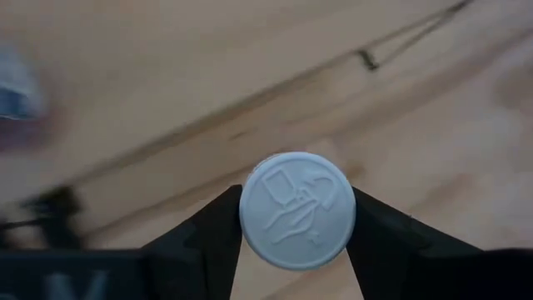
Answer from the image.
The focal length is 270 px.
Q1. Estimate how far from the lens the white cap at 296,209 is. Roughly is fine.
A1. Looking through the camera, the white cap at 296,209 is about 8 cm away.

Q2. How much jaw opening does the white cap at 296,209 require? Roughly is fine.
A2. In reality, the white cap at 296,209 is 4 cm wide.

